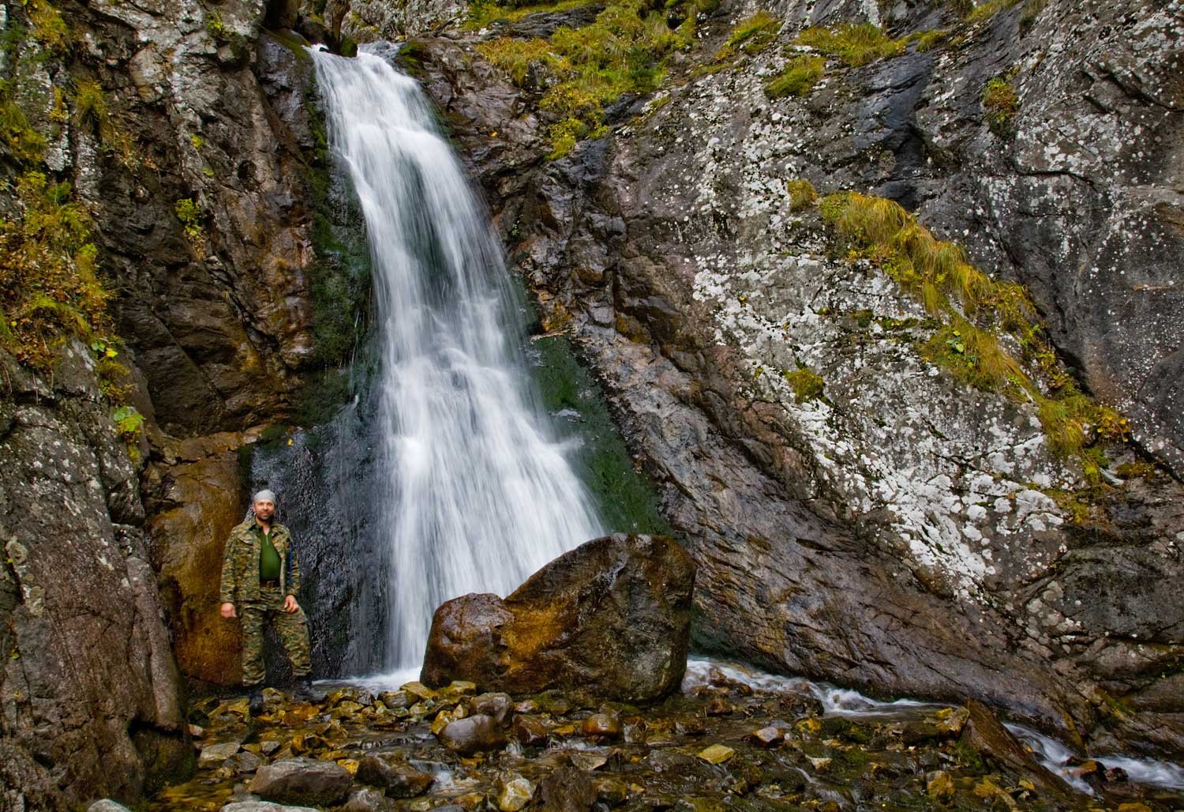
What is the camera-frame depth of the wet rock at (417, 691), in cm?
548.4
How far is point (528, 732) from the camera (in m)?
4.648
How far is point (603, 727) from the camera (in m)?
4.836
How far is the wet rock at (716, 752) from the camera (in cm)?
455.9
